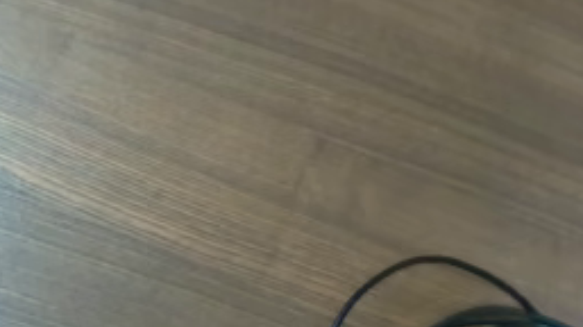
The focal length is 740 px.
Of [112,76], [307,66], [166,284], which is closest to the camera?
[166,284]

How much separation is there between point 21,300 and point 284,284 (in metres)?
0.150

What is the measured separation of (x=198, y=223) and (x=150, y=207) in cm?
3.0

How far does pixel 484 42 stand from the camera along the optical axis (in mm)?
524

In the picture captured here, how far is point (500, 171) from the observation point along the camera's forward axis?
49.5 cm

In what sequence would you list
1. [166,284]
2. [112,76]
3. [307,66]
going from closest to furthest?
[166,284] < [112,76] < [307,66]

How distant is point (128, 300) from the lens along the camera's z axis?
0.409 m

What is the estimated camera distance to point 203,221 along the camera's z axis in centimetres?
43.4

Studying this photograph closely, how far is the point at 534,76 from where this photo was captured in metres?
0.526

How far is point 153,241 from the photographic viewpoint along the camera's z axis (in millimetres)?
423

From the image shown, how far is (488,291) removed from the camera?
0.467 meters

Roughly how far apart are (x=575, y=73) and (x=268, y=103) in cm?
22.5

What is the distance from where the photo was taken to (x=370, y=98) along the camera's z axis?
1.599 ft

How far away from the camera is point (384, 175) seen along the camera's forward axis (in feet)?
1.553

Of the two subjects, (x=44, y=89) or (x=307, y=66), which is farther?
(x=307, y=66)

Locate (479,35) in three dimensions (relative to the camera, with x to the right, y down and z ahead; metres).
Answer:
(0.130, -0.089, 0.524)

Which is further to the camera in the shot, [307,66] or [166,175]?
[307,66]

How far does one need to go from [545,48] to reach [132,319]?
34.0cm

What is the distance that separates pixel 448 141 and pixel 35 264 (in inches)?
10.65

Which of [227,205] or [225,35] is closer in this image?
[227,205]

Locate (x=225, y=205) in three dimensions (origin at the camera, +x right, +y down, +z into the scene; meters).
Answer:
(-0.040, 0.025, 0.440)

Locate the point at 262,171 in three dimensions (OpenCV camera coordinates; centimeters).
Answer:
(-1.9, 0.5, 45.3)

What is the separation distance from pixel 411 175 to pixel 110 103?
19.5cm
